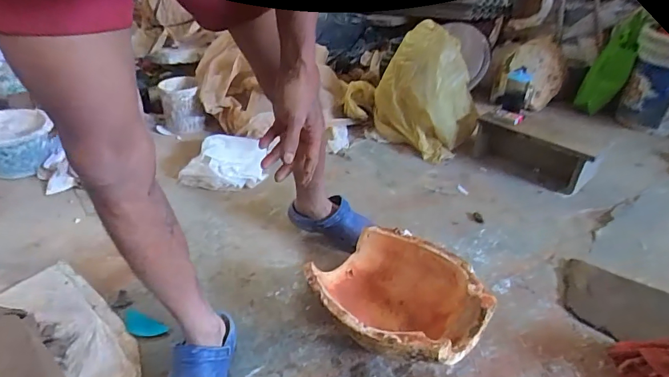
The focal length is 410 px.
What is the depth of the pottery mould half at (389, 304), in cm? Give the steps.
Opposite edges: (308, 262), (476, 345)
Physical size ≈ 38.2 cm
Size in the image = √((476 - 308)² + (345 - 262)²) = 187 px
Distance = focal length × physical size / size in the image = 410 × 38.2 / 187 = 83.8 cm
